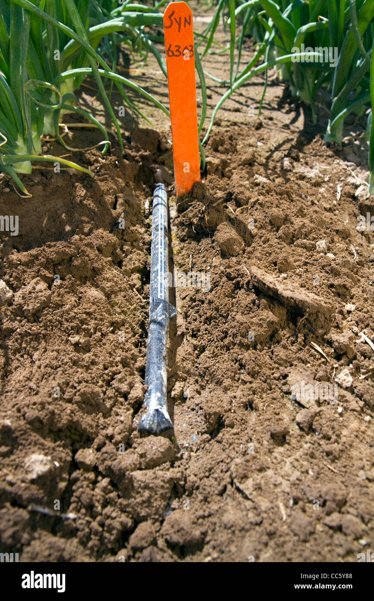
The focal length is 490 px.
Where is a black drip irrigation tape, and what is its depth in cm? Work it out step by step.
Position in the image: (158, 321)
Edge pixels: (156, 433), (161, 184)
Size in the image = √((161 − 156)² + (433 − 184)²) = 249 px
Actual size ≈ 24.0 cm
Depth = focal length × actual size ÷ size in the image = 490 × 24.0 ÷ 249 = 47.2 cm
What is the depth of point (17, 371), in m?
0.43
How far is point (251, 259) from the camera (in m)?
0.51
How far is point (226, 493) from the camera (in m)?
0.38
